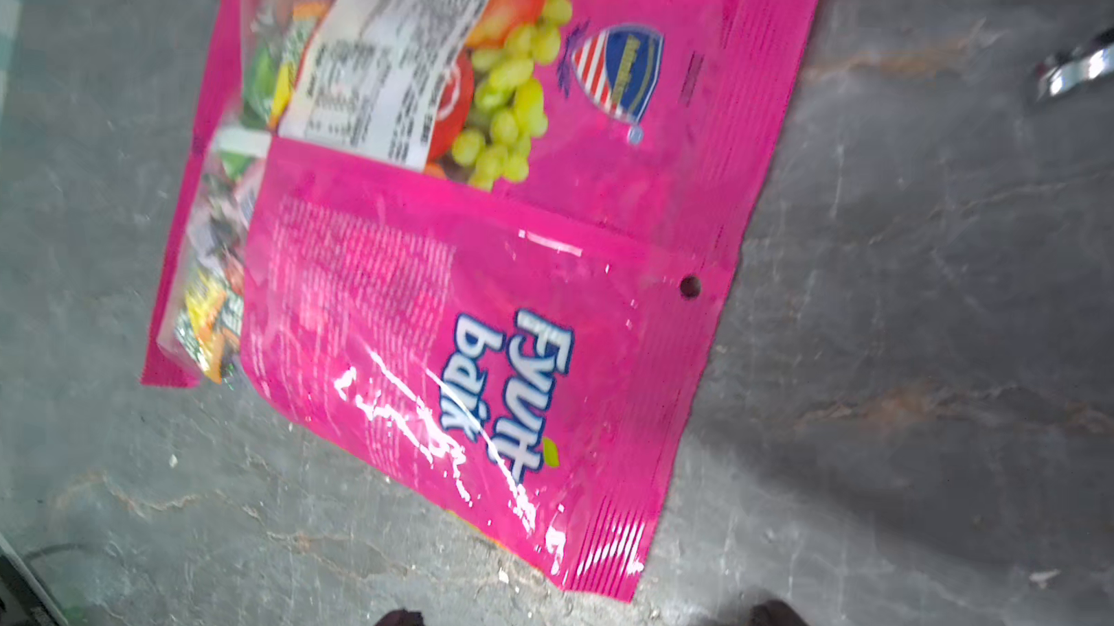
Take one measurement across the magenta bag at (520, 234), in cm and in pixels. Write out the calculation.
Physical size: about 18.6 cm
Edge pixels: (267, 156), (725, 298)
Size in the image = sqrt((725 - 267)^2 + (298 - 156)^2) = 480 px
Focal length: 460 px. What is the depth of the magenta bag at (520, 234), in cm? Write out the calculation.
Distance from the camera = focal length * physical size / size in the image = 460 * 18.6 / 480 = 17.8 cm
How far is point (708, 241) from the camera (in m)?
0.161
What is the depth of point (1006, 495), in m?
0.133
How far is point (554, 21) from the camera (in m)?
0.163
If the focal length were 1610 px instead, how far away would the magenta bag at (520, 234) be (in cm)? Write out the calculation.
Distance from the camera = focal length * physical size / size in the image = 1610 * 18.6 / 480 = 62.4 cm
